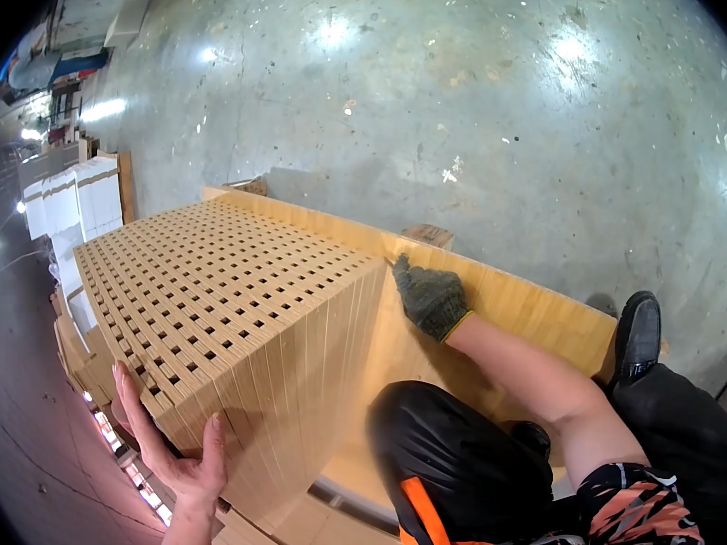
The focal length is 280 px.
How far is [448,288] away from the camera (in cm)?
38.6

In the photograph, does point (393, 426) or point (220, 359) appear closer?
point (220, 359)

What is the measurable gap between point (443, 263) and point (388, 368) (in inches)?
10.26

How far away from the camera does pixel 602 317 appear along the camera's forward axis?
0.324 meters

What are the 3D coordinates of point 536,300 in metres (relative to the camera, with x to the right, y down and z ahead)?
(0.264, 0.040, 0.373)

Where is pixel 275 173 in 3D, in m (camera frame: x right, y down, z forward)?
(-0.242, -0.272, 0.716)

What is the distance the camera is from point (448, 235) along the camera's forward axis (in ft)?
1.694

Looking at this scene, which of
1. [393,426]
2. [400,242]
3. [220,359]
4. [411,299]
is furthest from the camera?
[400,242]

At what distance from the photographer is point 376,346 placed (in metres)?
0.561

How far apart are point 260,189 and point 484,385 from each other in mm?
726

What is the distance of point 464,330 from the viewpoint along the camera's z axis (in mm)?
364

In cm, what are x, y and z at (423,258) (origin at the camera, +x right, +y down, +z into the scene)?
(9.5, -2.2, 44.4)

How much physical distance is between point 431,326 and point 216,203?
0.582 m

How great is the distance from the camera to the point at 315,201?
0.687 metres

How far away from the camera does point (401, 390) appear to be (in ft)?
1.075

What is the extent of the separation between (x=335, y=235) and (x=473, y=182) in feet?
0.918

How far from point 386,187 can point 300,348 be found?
15.52 inches

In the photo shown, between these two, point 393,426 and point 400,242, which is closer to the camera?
point 393,426

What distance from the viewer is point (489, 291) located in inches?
16.14

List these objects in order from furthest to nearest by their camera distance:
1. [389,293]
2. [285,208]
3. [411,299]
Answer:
[285,208] > [389,293] > [411,299]

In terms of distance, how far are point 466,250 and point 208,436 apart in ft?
1.753

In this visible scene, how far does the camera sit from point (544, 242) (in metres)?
0.461

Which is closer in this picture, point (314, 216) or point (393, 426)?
point (393, 426)
